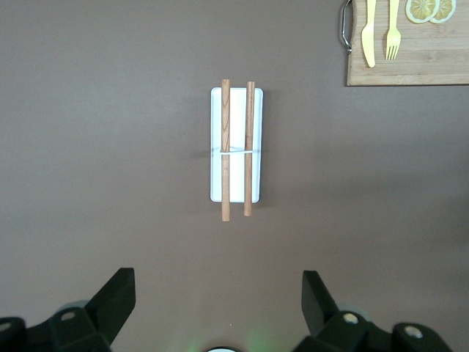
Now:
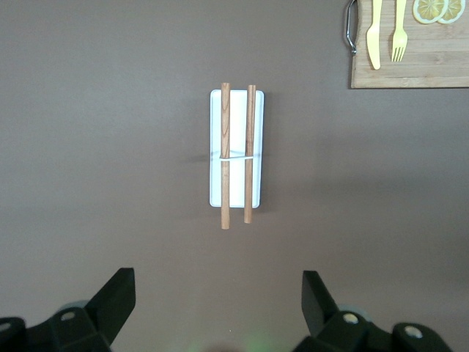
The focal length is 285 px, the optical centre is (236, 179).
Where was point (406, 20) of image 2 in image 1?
[399, 20]
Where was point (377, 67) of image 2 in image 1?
[371, 65]
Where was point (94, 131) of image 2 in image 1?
[98, 128]
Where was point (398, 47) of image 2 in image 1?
[392, 45]
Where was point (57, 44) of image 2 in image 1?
[63, 44]
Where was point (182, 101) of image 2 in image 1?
[183, 99]
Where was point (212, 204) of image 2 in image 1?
[212, 199]
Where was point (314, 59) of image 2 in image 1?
[311, 57]
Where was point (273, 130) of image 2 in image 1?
[272, 127]
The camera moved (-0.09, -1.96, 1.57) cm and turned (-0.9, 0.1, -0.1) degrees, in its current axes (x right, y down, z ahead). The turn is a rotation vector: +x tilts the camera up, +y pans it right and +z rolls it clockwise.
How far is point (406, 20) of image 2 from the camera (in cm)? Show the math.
Match in image 1: (399, 20)
Lens distortion: small
With the camera's turn undone = (399, 20) rotated by (0.9, -0.1, 0.1) degrees = (400, 15)
Parallax in x = 400 − 406 = -6 px, too small to triangulate
Estimated depth ≈ 52.2 cm
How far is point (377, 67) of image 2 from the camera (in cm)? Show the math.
Match in image 1: (371, 65)
Lens distortion: small
With the camera's turn undone = (371, 65) rotated by (0.9, -0.1, 0.1) degrees = (371, 60)
Parallax in y = 60 − 67 = -7 px, too small to triangulate
Estimated depth ≈ 54.0 cm
